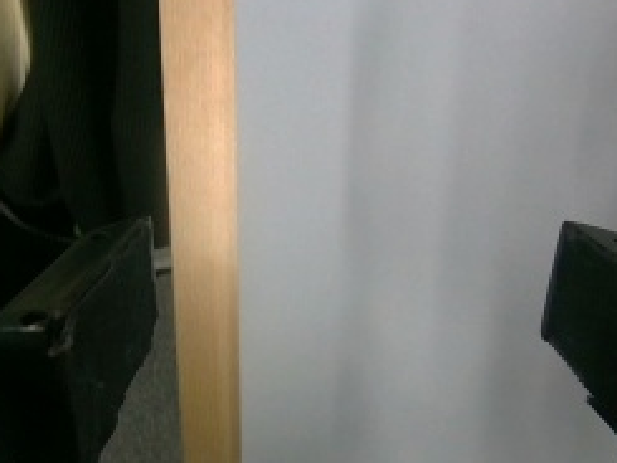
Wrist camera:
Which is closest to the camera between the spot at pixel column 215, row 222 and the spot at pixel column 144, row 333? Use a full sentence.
In the depth comparison of the spot at pixel column 215, row 222 and the spot at pixel column 144, row 333, the closer one is the spot at pixel column 144, row 333.
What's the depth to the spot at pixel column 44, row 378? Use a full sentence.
The spot at pixel column 44, row 378 has a depth from the camera of 6.5 cm.
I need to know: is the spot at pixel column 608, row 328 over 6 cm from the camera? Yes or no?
yes
